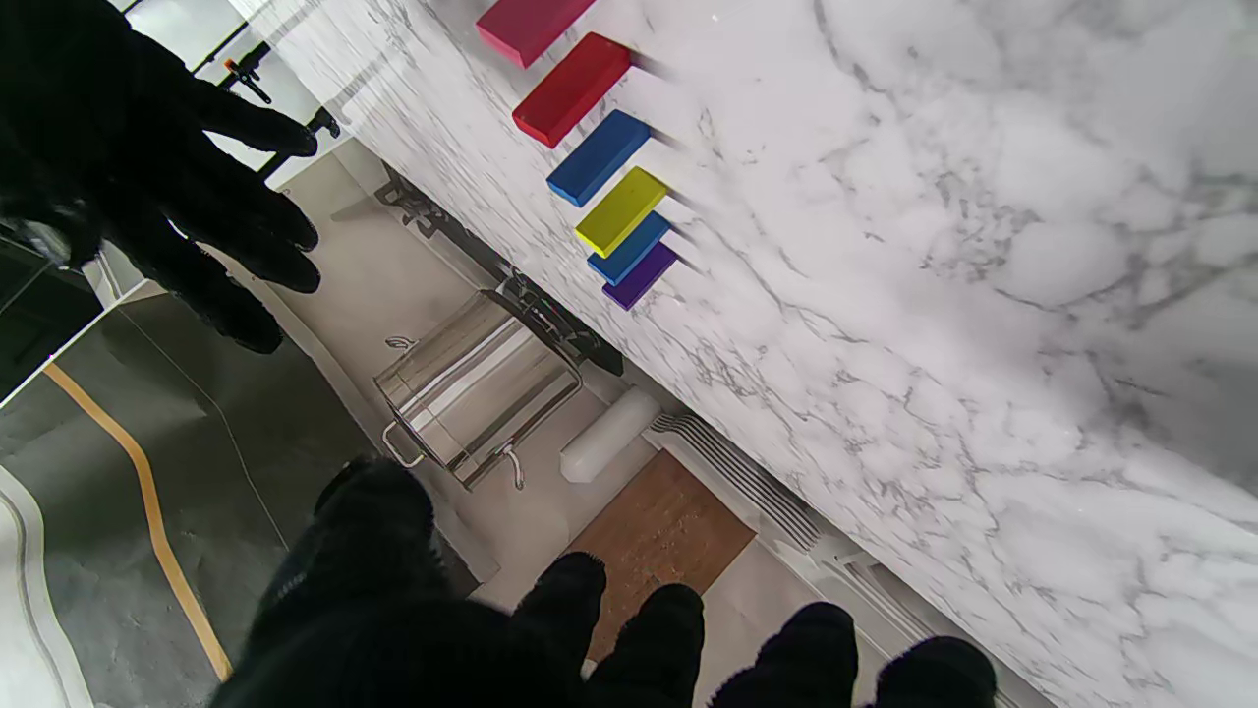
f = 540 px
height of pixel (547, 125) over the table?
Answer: Its height is 3.9 cm.
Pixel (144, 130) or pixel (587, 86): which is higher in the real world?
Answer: It's pixel (144, 130).
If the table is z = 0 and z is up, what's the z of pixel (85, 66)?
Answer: It's 13.6 cm up.
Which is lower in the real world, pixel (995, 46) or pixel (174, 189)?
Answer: It's pixel (995, 46).
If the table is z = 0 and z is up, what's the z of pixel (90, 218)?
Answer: Its height is 17.7 cm.
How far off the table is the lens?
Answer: The camera is at 10.9 cm.
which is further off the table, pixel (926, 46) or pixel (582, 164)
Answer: Pixel (582, 164) is higher.
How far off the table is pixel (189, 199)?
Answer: Its height is 15.2 cm.
